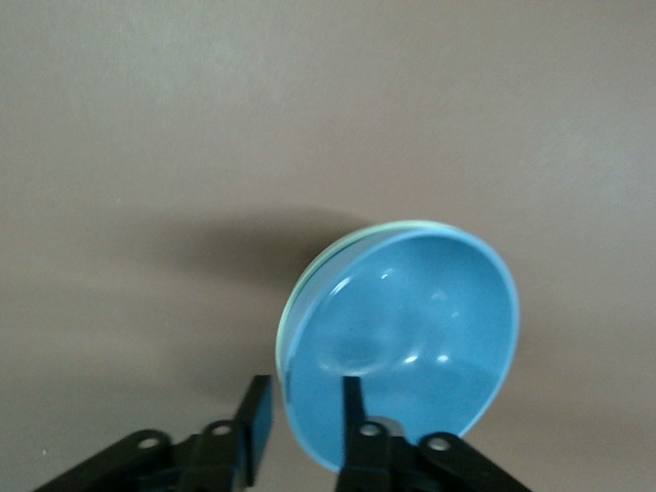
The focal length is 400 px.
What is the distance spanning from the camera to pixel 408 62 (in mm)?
230

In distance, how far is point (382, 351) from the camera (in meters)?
0.26

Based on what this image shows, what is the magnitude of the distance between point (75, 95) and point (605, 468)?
1.582 feet

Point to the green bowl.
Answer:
[302,281]

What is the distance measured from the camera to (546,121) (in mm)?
254

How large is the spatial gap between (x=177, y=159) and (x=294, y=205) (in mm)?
70

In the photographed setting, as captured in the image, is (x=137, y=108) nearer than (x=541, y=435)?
Yes

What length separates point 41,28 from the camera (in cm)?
19.5

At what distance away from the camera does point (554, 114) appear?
0.25m

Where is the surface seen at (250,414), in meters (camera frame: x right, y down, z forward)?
(-0.026, 0.054, 0.129)

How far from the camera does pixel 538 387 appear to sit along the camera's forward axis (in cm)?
30.9

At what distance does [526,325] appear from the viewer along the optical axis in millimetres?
291

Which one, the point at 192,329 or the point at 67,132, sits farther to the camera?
the point at 192,329

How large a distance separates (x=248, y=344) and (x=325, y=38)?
0.621 ft

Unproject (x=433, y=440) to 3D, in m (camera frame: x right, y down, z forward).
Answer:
(0.028, 0.053, 0.110)

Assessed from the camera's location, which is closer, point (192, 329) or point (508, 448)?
point (192, 329)

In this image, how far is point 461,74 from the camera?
0.777 ft

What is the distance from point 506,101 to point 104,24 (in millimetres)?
230
